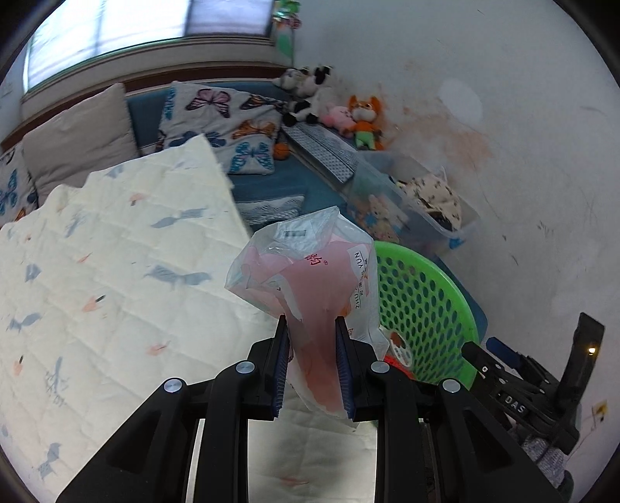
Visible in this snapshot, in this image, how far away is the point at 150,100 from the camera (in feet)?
2.342

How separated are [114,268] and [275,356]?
0.956 feet

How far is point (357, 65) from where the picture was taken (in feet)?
2.846

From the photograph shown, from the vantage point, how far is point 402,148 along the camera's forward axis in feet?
2.948

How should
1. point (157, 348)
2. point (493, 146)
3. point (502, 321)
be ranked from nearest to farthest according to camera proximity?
point (157, 348) < point (493, 146) < point (502, 321)

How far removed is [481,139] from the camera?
0.595 meters

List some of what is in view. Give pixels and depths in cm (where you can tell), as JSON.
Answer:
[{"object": "cream quilt", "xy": [97, 279]}, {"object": "green perforated basket", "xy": [426, 302], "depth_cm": 39.8}]

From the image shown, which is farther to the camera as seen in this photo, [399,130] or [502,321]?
[399,130]

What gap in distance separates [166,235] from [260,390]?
0.993 ft

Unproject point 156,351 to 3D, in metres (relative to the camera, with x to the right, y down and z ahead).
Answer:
(-0.158, 0.092, 0.199)

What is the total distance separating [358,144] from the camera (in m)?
0.966

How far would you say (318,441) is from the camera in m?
0.183

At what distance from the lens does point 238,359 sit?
22.0cm

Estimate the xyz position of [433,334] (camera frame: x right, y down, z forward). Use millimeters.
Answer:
(228, 130, 385)

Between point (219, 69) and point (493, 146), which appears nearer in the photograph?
point (493, 146)

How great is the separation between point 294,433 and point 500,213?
0.891 m

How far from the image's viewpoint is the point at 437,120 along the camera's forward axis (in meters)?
0.707

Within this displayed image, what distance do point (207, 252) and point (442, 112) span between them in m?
0.937
